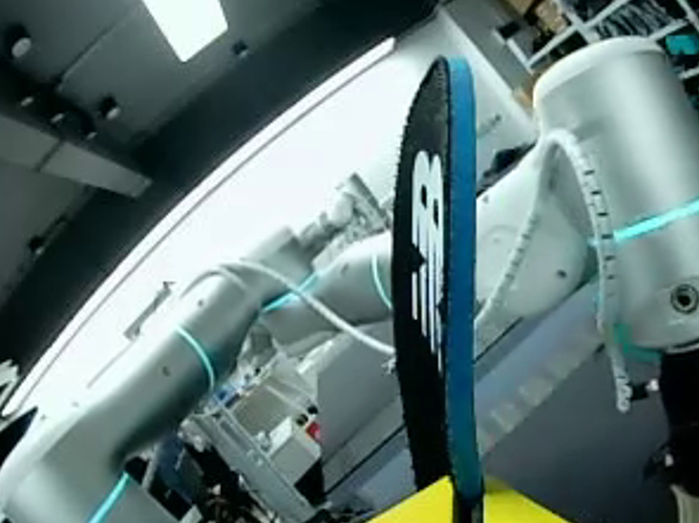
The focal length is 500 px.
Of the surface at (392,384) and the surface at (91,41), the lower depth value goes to the surface at (392,384).
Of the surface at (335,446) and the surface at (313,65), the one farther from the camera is the surface at (313,65).
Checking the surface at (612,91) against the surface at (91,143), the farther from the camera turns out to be the surface at (91,143).
